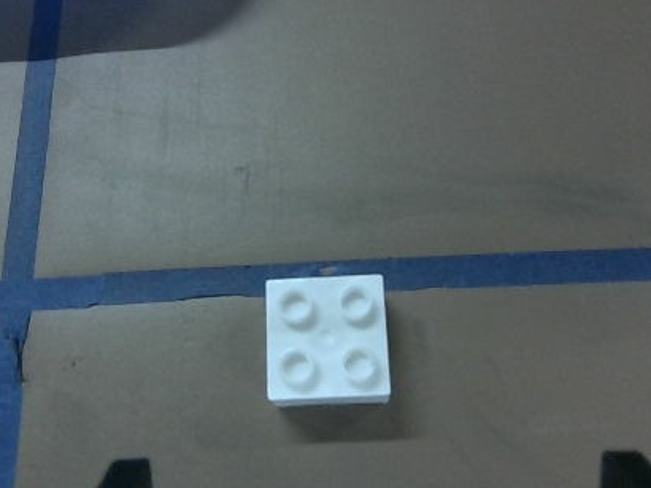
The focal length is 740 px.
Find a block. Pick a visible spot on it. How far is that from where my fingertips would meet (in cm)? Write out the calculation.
Where the fingertips would meet: pixel (372, 474), depth ≈ 16.0 cm
Block: pixel (326, 336), depth ≈ 19.7 cm
Forward = object depth - fingertip depth = 19.7 - 16.0 = 3.7 cm
Right of the fingertips ≈ -0.9 cm
Down from the fingertips ≈ -2.4 cm
Distance = √(forward² + right² + down²) = √(3.7² + (-0.9)² + (-2.4)²) = 4.5 cm
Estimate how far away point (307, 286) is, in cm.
20.1
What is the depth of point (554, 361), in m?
0.211
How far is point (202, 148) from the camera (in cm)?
23.8
